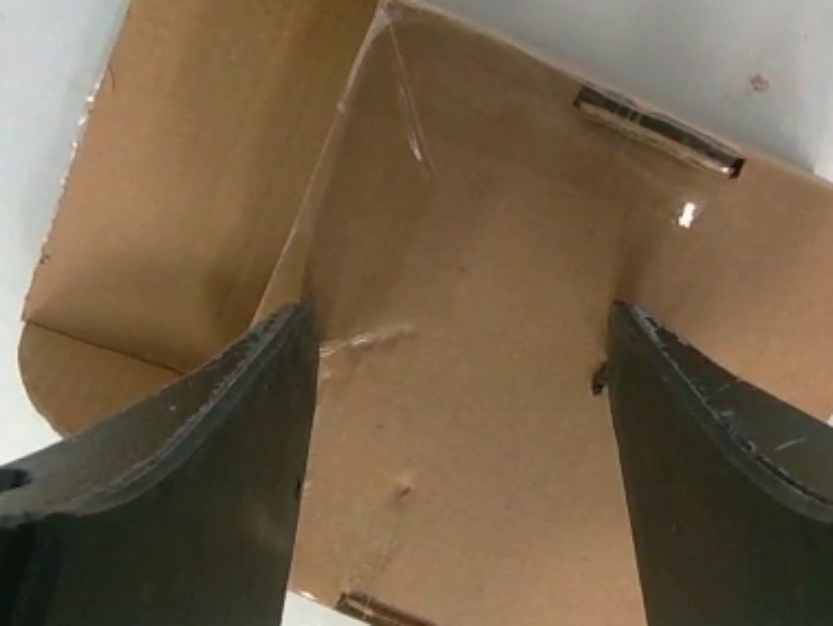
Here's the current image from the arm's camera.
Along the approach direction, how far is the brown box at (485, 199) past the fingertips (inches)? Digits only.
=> 0.6
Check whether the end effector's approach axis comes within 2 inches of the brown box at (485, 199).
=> yes
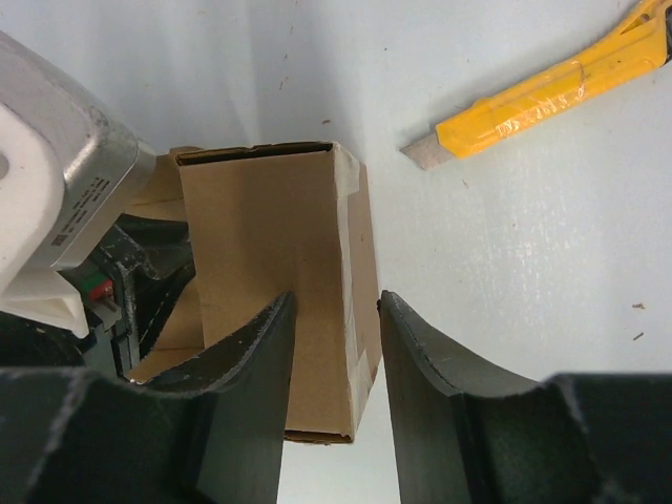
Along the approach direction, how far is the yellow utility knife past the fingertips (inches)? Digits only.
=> 4.7
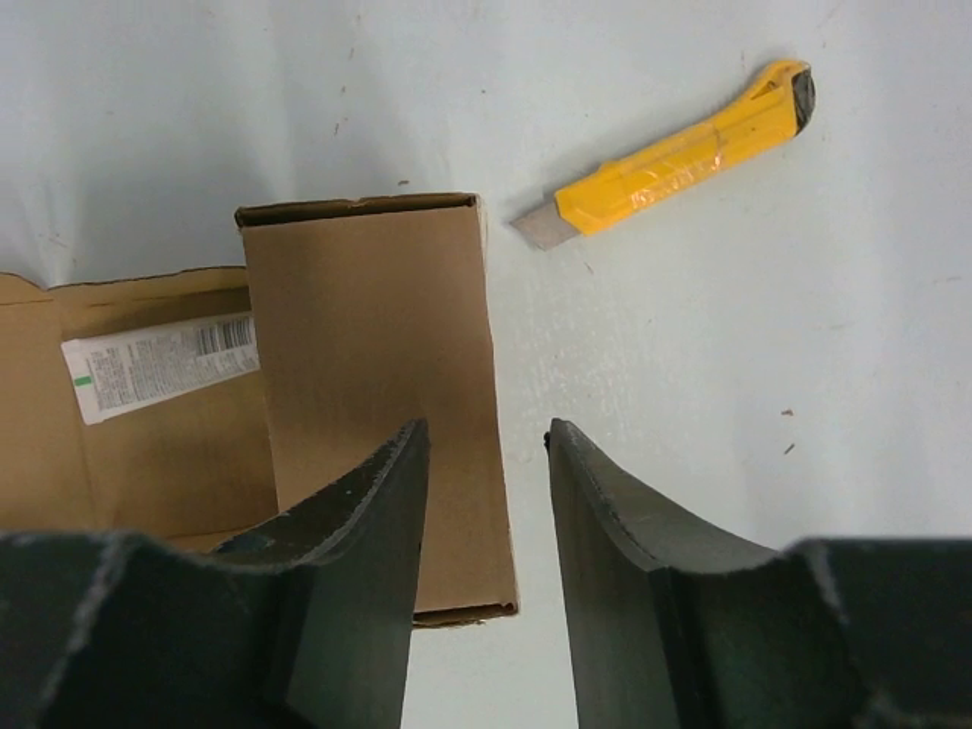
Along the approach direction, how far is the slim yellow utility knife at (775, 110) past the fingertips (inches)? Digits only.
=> 6.4
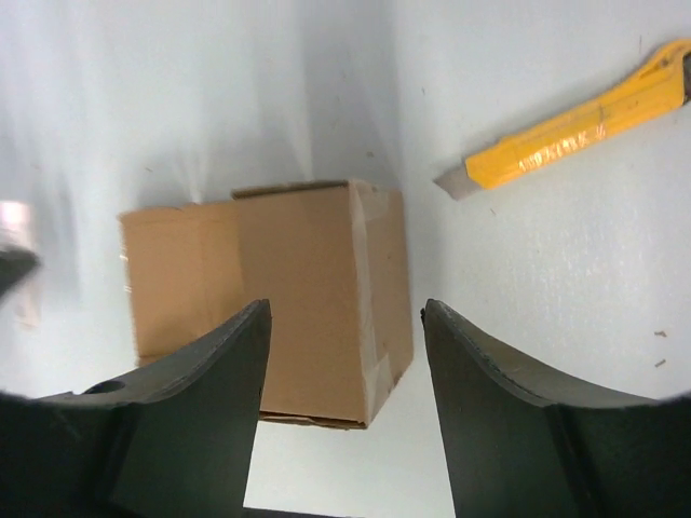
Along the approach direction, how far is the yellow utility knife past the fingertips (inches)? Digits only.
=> 4.9
